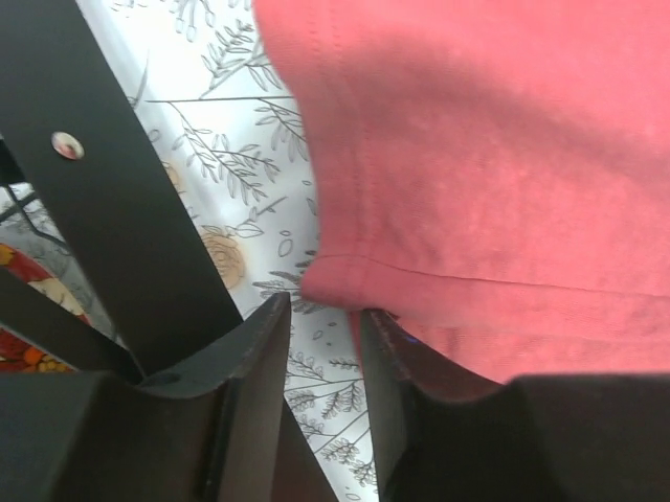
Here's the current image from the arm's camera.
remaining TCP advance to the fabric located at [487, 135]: 0.030 metres
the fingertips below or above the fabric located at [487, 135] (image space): below
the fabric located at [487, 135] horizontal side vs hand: right
